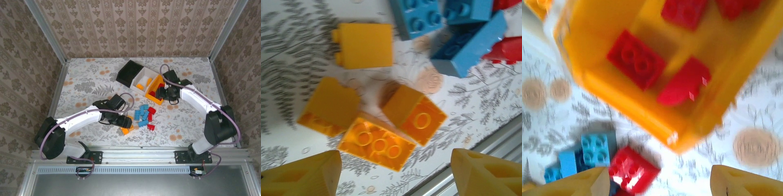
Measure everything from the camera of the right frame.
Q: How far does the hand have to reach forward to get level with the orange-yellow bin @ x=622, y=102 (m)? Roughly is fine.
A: 0.08
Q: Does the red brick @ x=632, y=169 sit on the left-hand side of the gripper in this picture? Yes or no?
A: Yes
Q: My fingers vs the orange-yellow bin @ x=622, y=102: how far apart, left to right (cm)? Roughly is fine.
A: left by 3
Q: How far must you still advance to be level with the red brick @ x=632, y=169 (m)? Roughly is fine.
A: 0.07
